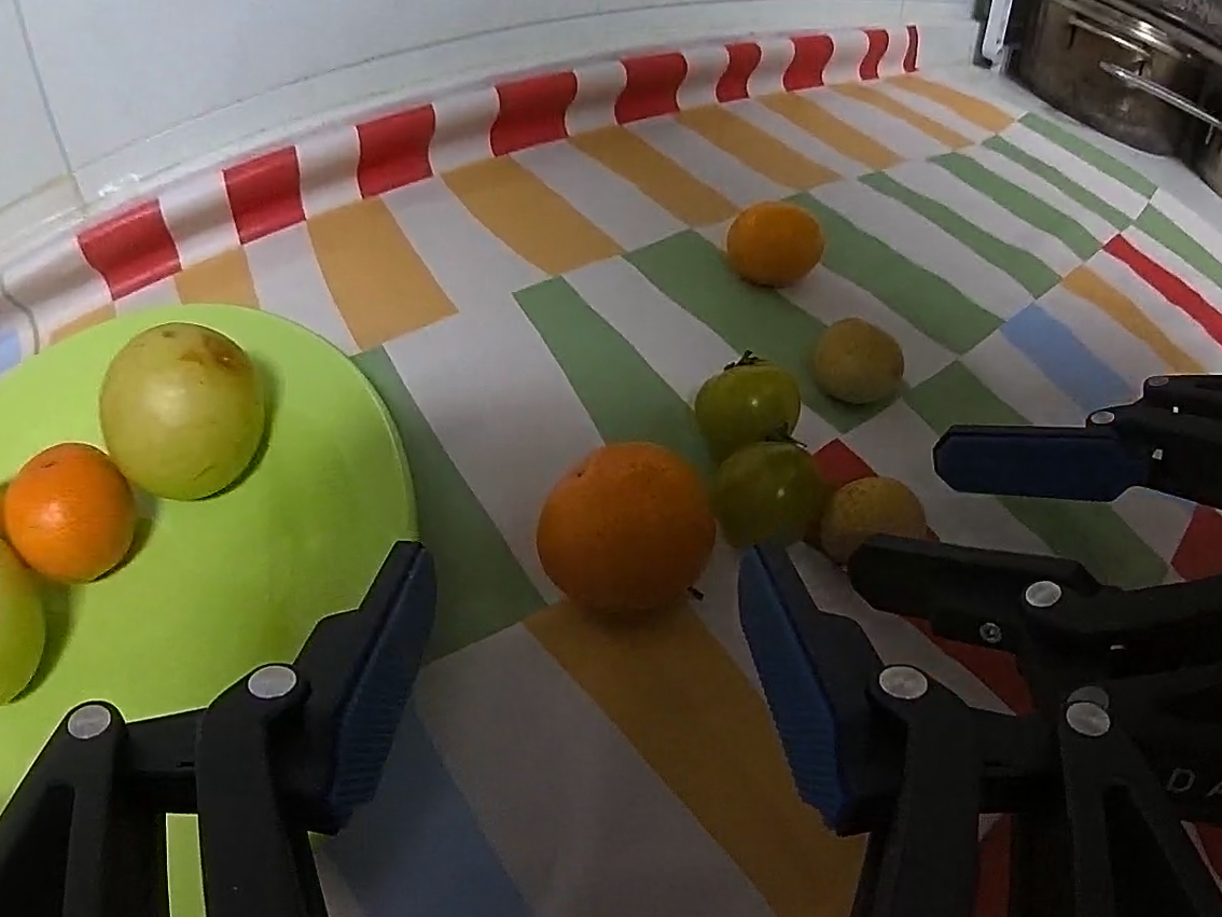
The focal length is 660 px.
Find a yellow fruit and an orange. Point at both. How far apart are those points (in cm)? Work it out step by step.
Yellow fruit: at (861, 366), depth ≈ 18.9 cm
Orange: at (627, 522), depth ≈ 13.6 cm
Offset in the image plane ≈ 8.2 cm
Depth offset = 18.9 − 13.6 = 5.3 cm
Straight-line distance = √(offset in the image plane² + depth offset²) = √(8.2² + 5.3²) = 9.8 cm
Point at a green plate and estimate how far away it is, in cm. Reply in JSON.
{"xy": [226, 580], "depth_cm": 15.3}
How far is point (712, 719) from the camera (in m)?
0.134
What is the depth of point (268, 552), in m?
0.158
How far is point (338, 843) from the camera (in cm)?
11.0
